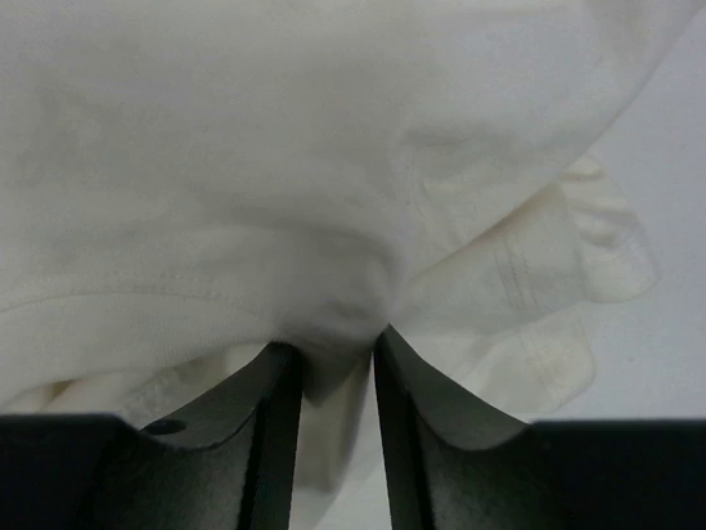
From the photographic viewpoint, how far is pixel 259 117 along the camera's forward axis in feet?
0.415

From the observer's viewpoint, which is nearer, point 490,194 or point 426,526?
point 426,526

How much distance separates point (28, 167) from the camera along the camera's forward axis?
0.466ft

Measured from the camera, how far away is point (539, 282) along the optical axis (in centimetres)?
17.0

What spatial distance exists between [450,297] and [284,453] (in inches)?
3.27

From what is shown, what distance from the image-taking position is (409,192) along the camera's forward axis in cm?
14.0

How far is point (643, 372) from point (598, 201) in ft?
0.312

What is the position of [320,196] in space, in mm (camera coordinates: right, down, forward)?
(-8, -18, 130)

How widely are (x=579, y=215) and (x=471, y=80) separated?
8.2cm

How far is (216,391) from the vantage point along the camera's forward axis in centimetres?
9.4

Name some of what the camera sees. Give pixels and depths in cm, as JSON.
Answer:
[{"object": "shirt", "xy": [244, 138], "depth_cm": 12.6}]

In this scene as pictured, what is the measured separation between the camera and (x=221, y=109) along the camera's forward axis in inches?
5.00

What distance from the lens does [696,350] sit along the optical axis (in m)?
0.238

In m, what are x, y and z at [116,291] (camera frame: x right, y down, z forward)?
(-0.059, 0.007, 0.125)

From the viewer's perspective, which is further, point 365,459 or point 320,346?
point 365,459

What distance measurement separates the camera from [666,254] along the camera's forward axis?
0.217 metres

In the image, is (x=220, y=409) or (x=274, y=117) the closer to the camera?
(x=220, y=409)

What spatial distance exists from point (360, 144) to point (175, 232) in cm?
5.3
